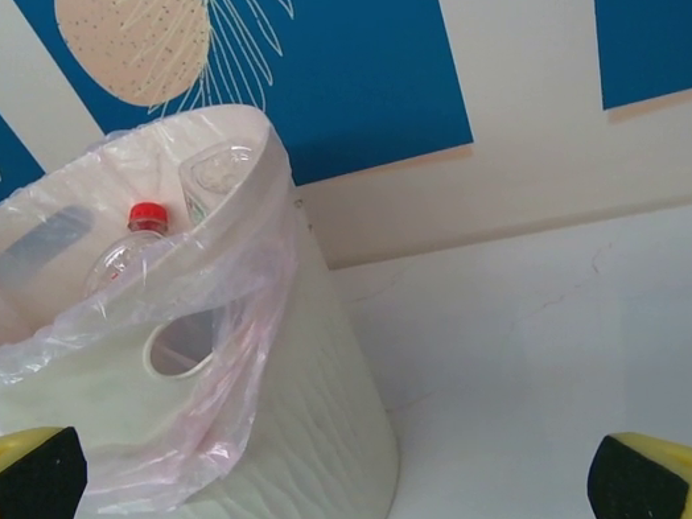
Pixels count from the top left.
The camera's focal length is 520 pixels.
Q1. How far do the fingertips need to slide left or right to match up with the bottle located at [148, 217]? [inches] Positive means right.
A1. -6.0

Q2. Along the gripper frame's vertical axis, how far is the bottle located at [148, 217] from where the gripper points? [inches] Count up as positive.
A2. -3.2

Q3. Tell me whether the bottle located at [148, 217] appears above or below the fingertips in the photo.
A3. above

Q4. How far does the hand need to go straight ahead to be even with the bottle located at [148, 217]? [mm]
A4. 330

